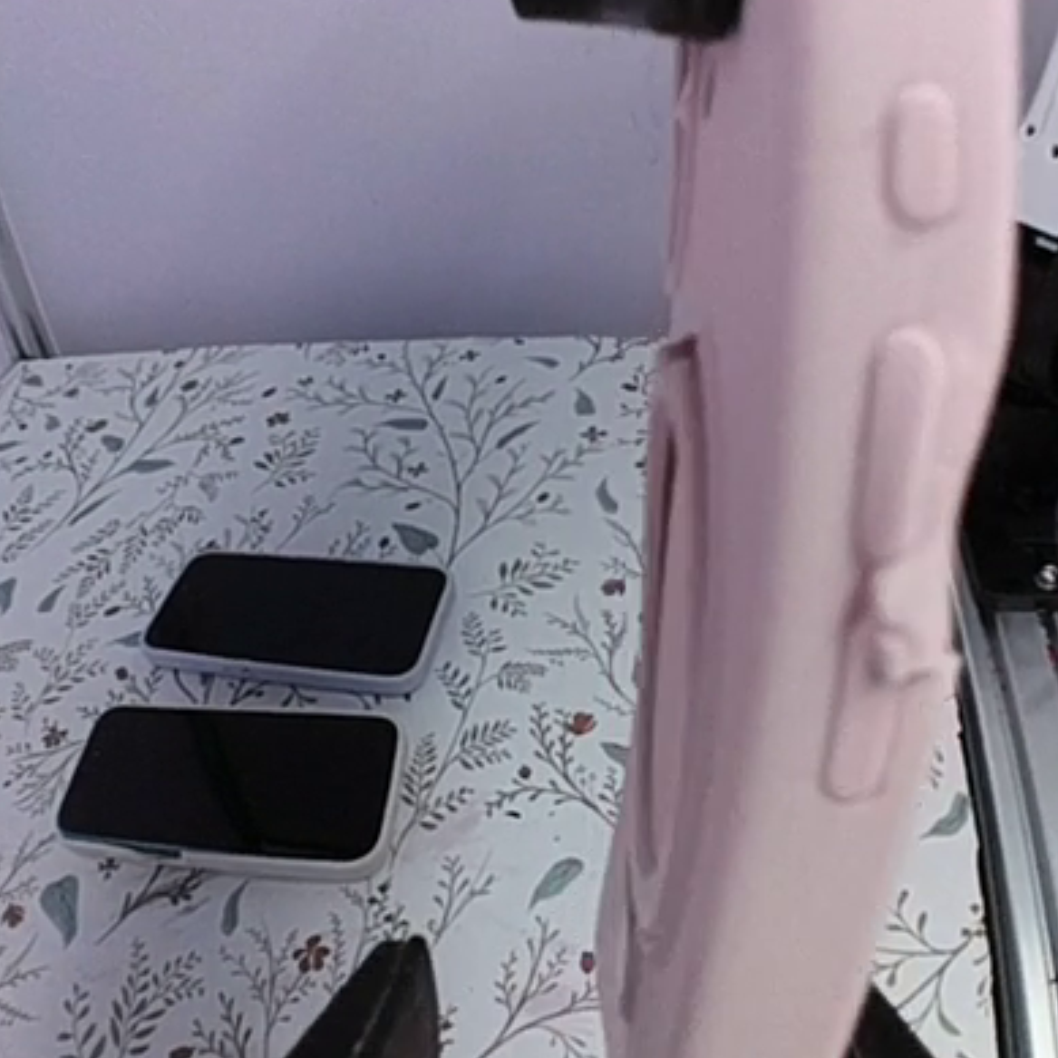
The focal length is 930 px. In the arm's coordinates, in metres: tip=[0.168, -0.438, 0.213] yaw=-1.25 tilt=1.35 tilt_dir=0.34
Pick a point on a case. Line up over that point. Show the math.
Case: pixel (809, 414)
Spot straight below the gripper: below the image
Error right in the image ≈ 0.015 m
Error up in the image ≈ -0.004 m
Image right, in the arm's axes = (cos(yaw), sin(yaw)) = (cos(-1.25), sin(-1.25)) = (0.315, -0.949)
Image up, in the arm's axes = (-sin(yaw), cos(yaw)) = (0.949, 0.315)
Move = error right × image right + error up × image up = 0.015 × (0.315, -0.949) + (-0.004) × (0.949, 0.315) = (0.001, -0.015) m
New position = tip + move = (0.168, -0.438) + (0.001, -0.015) = (0.169, -0.453) m
Distance to move = √(0.001² + (-0.015)²) = 0.015 m
Already lined up (within 0.02 m)? 0.015 < 0.02, so yes
